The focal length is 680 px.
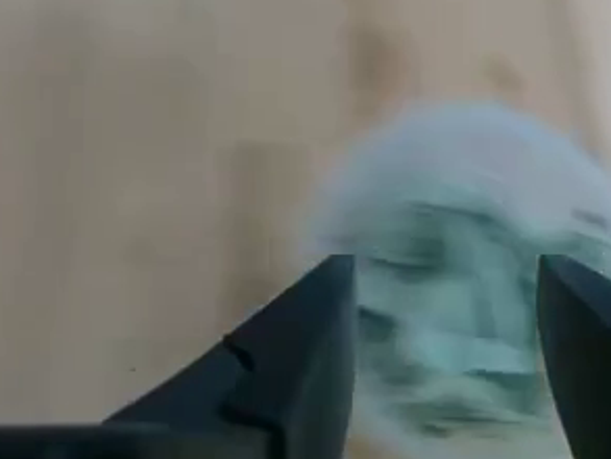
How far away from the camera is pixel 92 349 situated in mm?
230

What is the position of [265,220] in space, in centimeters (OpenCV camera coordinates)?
(-1.4, -0.4, 25.8)

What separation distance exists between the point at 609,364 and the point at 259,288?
179 millimetres

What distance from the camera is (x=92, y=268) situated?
23.9 centimetres

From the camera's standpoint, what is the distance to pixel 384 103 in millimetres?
287

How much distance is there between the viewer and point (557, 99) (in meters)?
0.310

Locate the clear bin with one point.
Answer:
[455, 211]

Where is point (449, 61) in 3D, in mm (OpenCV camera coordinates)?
(66, -77, 303)

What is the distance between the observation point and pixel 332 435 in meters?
0.087

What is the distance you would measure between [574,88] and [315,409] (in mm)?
285

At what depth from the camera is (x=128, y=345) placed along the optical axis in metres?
0.233

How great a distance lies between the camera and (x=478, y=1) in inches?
12.59

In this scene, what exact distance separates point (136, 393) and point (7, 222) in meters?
0.070

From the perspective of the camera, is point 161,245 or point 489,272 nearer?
point 489,272

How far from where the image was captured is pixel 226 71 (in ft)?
0.903

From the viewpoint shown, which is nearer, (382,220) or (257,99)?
(382,220)

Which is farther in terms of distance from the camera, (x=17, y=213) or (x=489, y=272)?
(x=17, y=213)

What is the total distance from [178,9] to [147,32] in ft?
0.056
